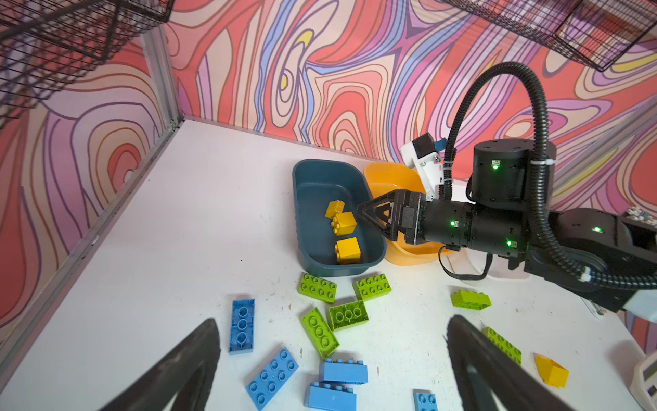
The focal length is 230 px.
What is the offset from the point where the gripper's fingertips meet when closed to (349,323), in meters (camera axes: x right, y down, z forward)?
(0.032, 0.135, 0.282)

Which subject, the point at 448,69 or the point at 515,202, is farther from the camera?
the point at 448,69

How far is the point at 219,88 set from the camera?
57.3 cm

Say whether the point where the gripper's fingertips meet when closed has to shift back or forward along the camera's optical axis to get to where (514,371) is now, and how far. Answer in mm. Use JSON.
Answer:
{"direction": "back", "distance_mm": 29}

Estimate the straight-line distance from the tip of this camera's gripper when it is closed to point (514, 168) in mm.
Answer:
244

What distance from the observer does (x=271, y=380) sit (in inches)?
11.83

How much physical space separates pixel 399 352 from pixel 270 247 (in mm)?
279

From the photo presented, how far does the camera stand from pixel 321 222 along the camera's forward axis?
494mm

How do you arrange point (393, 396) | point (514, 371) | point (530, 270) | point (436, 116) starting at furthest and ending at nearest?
point (436, 116) → point (393, 396) → point (530, 270) → point (514, 371)

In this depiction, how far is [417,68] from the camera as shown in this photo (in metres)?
0.55

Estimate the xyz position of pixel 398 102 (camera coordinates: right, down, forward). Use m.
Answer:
(0.179, -0.247, 0.609)

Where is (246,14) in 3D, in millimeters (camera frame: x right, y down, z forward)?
(-175, -362, 474)

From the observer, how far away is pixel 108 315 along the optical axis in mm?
312

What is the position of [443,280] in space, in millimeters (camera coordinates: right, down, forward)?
(241, 157, 491)

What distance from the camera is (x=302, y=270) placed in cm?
42.2

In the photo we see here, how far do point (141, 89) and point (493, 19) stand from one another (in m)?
0.70

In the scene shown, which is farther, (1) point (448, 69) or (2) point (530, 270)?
(1) point (448, 69)

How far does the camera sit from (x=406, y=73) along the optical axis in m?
0.56

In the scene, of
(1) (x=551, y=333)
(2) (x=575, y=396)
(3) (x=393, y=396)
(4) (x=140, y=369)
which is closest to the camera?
(4) (x=140, y=369)

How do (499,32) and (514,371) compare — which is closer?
(514,371)

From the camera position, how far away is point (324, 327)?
36.8 cm

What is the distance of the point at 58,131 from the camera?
33.4cm

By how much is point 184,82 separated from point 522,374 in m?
0.72

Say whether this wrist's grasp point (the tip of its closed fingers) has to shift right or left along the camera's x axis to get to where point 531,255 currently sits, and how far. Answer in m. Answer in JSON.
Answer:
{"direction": "right", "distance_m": 0.206}

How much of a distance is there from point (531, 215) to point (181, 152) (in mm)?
617

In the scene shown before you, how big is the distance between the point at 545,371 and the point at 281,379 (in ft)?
1.54

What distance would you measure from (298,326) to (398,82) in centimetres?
55.6
